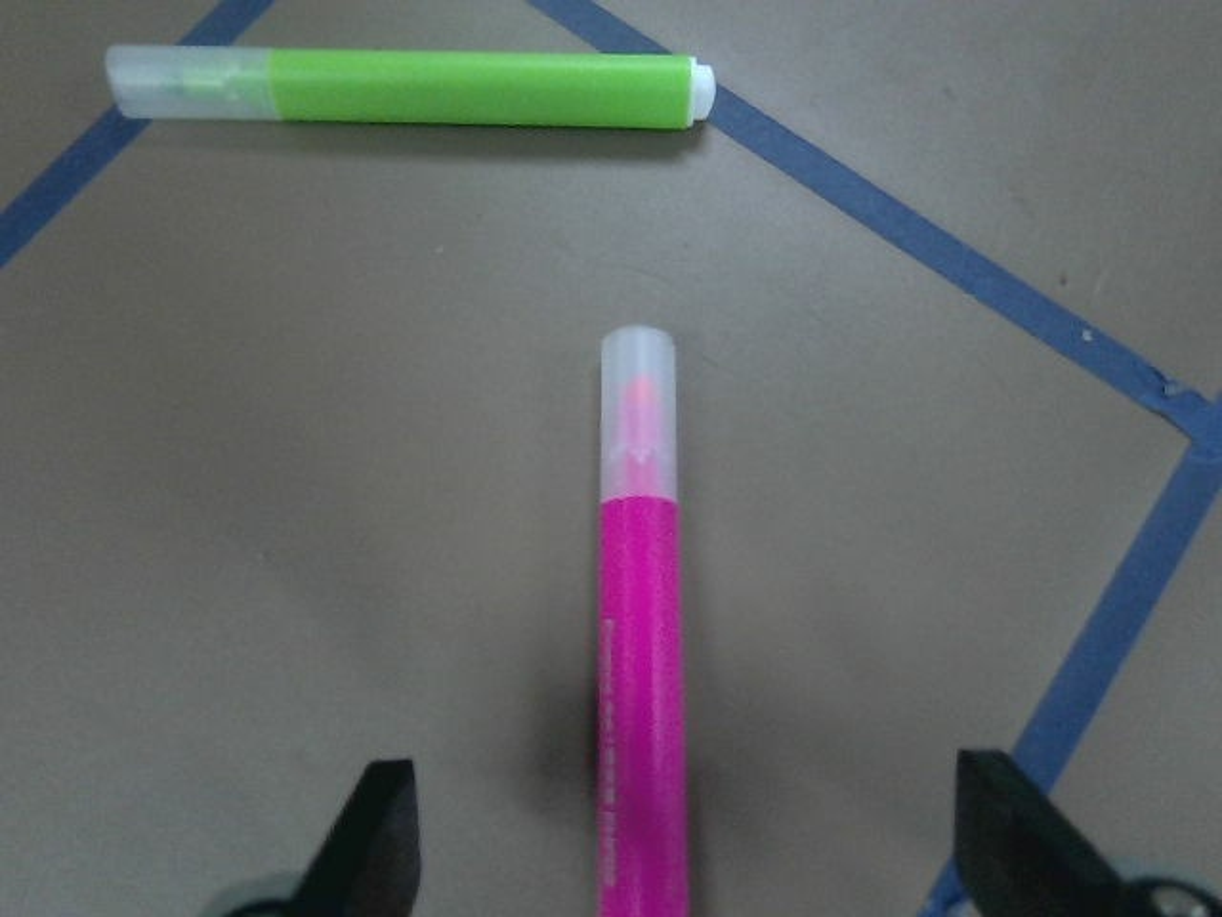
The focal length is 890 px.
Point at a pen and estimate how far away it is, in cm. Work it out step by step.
Pixel: (159, 81)
Edge pixels: (109, 80), (714, 93)
Apparent size = √((714 − 109)² + (93 − 80)²) = 605 px
True size ≈ 13.4 cm
Distance = focal length × true size ÷ apparent size = 890 × 13.4 ÷ 605 = 19.7 cm
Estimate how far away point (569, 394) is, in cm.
19.0
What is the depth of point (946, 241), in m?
0.201
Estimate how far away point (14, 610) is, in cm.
17.5
